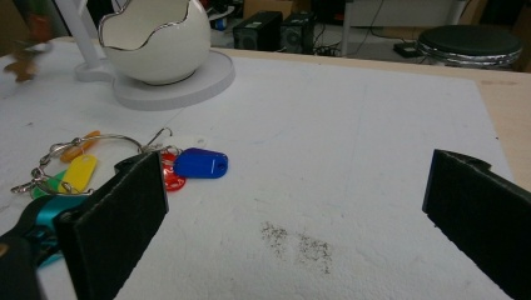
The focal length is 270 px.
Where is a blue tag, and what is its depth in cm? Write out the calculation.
Pixel: (199, 164)
Edge pixels: (175, 161), (227, 165)
Size in the image = sqrt((227 - 175)^2 + (165 - 161)^2) = 52 px
Actual size: about 4.5 cm
Distance = focal length * actual size / size in the image = 270 * 4.5 / 52 = 23.4 cm
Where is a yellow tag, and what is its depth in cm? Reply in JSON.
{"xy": [82, 166], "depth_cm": 24.3}
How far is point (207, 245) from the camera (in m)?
0.185
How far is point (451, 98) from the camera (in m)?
0.308
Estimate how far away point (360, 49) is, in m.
2.108
